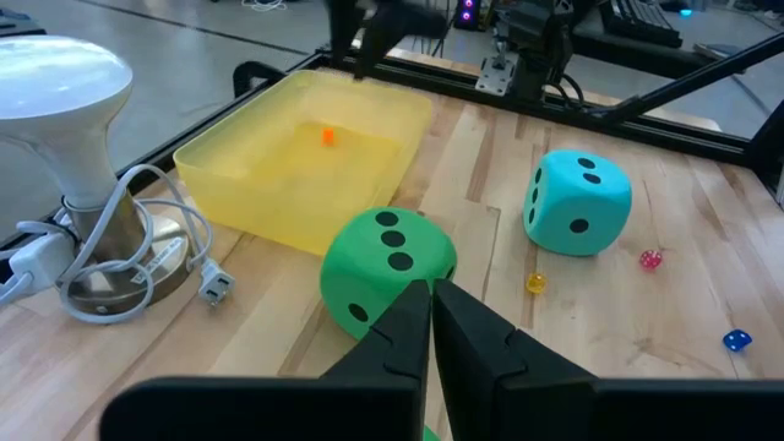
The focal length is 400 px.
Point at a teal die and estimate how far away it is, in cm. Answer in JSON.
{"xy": [576, 201], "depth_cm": 35.7}
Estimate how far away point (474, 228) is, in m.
0.42
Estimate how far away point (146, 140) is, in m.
2.04
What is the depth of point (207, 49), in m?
3.05
